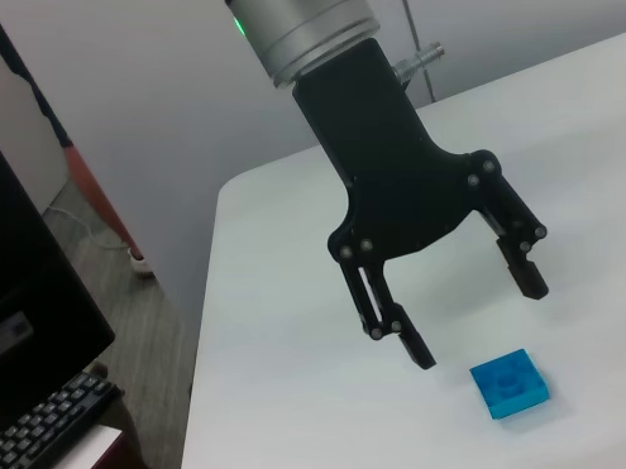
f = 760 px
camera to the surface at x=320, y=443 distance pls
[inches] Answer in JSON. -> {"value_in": 17}
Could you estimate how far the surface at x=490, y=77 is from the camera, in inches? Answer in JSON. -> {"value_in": 30}
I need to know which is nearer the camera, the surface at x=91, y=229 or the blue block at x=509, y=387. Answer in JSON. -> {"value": "blue block at x=509, y=387"}
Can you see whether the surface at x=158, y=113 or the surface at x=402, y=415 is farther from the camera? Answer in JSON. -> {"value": "surface at x=158, y=113"}
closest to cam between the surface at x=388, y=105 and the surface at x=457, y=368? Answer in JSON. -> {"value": "surface at x=388, y=105"}
